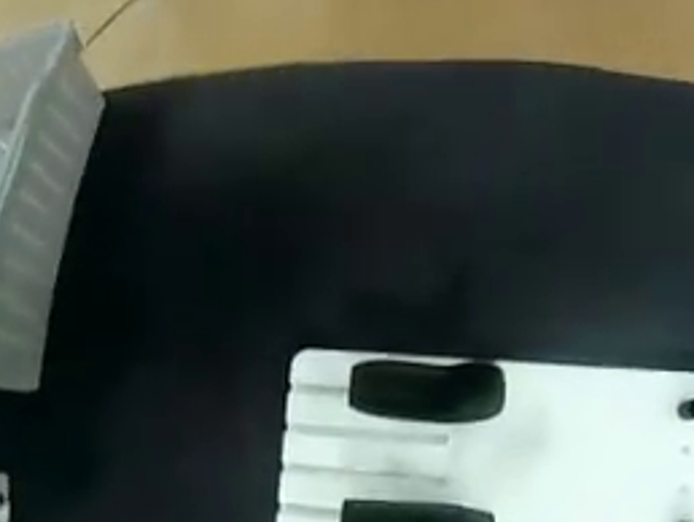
please estimate depth for the spot at pixel column 472, row 203
(Unit: m) Return JSON.
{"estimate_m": 0.301}
please estimate depth for the spot at pixel column 654, row 448
(Unit: m) Return JSON.
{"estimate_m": 0.231}
please estimate depth for the spot at pixel column 657, row 305
(Unit: m) Return JSON.
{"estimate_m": 0.262}
please estimate depth for the spot at pixel column 313, row 230
(Unit: m) Return JSON.
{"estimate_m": 0.311}
please estimate depth for the spot at pixel column 383, row 92
(Unit: m) Return JSON.
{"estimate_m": 0.338}
please estimate depth for the spot at pixel column 216, row 79
(Unit: m) Return JSON.
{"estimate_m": 0.370}
What's the spatial distance between the spot at pixel column 657, row 305 and the spot at pixel column 472, row 203, in m? Return JSON.
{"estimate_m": 0.112}
